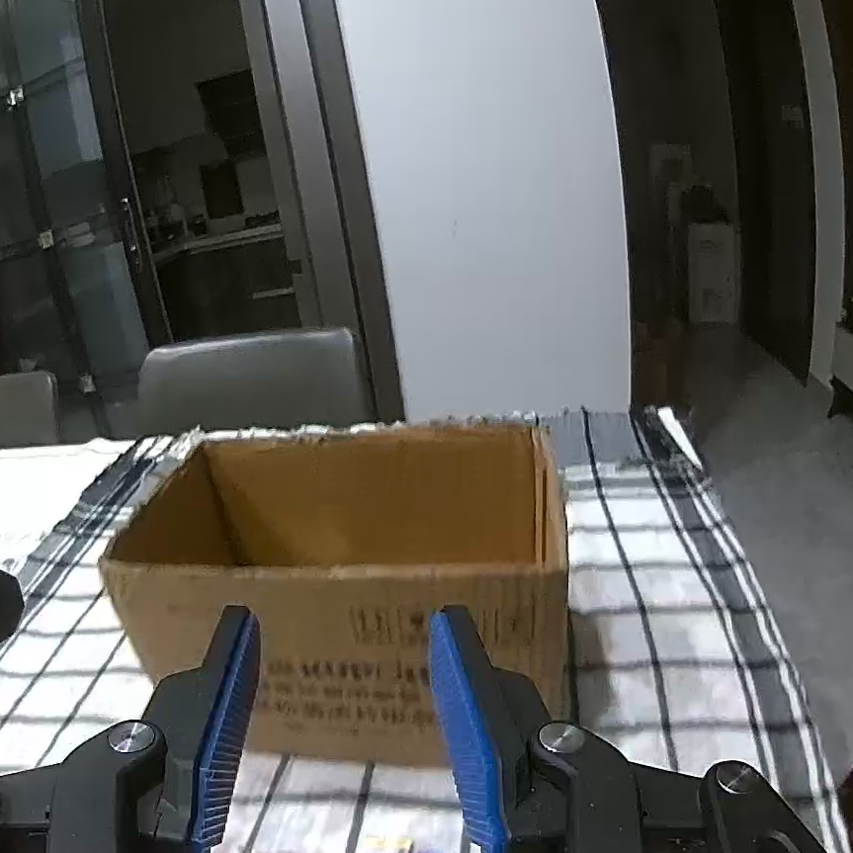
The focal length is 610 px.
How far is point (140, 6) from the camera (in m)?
2.90
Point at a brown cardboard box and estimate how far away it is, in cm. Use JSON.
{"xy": [343, 538], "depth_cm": 42.8}
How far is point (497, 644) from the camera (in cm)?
25.7
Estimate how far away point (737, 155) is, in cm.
251.6
